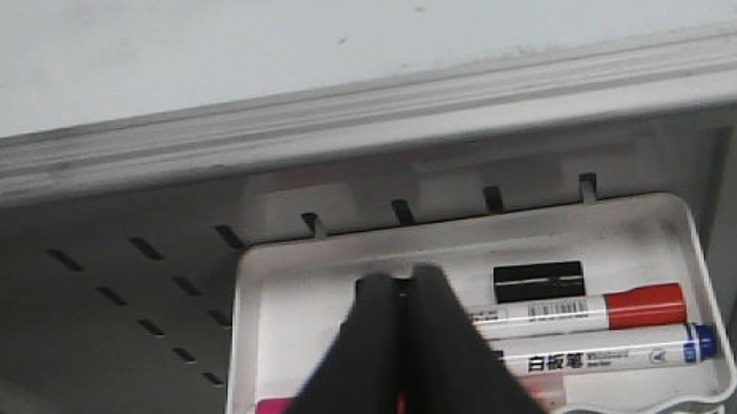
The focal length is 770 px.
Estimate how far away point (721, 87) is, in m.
0.187
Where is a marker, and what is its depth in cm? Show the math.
Position in the image: (665, 345)
Opposite edges: (603, 332), (606, 370)
Apparent span = sqrt((606 - 603)^2 + (370 - 332)^2) = 38 px
True span: about 1.4 cm
Depth = focal length * true span / apparent span = 770 * 1.4 / 38 = 28.4 cm
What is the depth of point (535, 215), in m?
0.338
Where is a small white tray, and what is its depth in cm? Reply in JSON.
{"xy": [630, 242], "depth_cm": 33.5}
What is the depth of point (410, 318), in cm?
9.7
